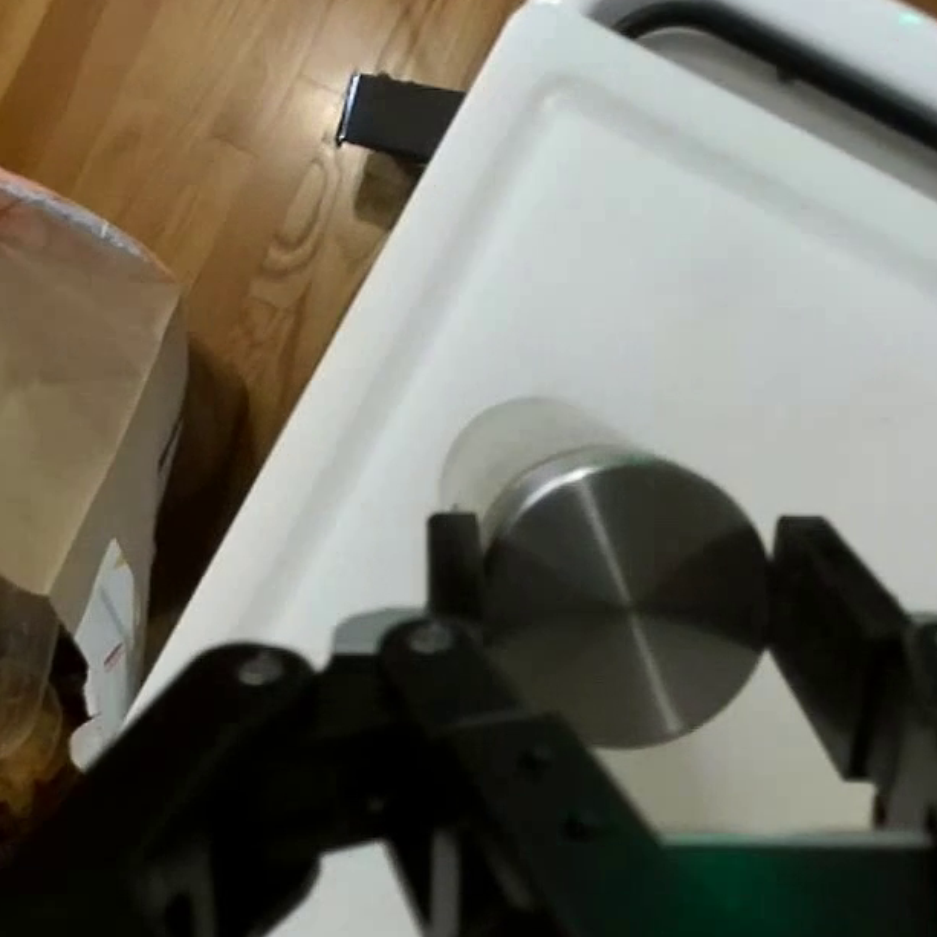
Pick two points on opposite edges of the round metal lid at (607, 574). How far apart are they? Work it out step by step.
Real size: about 4.6 cm
Edges: (520, 478), (726, 705)
Apparent size = sqrt((726 - 520)^2 + (705 - 478)^2) = 307 px
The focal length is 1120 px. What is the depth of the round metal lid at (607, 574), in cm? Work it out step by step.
Depth = focal length * real size / apparent size = 1120 * 4.6 / 307 = 16.8 cm
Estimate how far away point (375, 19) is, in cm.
122.2
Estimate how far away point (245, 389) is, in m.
1.21
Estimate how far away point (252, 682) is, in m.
0.11
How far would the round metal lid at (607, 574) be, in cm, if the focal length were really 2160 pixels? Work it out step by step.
Depth = focal length * real size / apparent size = 2160 * 4.6 / 307 = 32.4 cm
